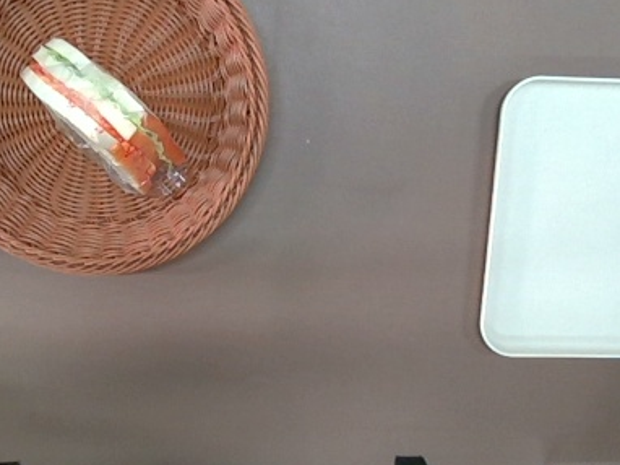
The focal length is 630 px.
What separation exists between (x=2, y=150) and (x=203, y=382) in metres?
0.29

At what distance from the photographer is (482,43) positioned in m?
0.58

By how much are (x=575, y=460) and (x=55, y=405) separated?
0.53 metres

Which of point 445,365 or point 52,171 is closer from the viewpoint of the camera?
point 52,171

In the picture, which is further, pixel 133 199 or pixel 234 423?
pixel 234 423

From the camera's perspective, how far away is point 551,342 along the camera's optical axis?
63.6 centimetres

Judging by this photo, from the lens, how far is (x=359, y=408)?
633mm

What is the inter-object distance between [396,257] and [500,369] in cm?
15.7

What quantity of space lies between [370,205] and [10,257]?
0.34 metres

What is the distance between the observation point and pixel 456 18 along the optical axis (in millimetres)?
576

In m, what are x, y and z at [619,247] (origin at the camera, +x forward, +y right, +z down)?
(0.626, 0.293, 0.015)

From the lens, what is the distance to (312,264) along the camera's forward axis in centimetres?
60.2

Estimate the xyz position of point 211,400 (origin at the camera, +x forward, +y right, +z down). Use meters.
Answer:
(0.617, -0.098, 0.167)

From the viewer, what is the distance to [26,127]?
0.54 meters

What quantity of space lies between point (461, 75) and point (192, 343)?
1.165ft

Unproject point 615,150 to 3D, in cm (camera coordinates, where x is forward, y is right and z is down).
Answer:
(60.9, 28.2, -7.6)

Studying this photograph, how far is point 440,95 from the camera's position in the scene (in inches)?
23.11

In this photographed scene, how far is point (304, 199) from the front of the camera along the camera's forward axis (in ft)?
1.94

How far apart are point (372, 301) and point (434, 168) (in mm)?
138

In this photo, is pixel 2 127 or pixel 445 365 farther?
pixel 445 365

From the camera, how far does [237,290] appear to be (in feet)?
1.97
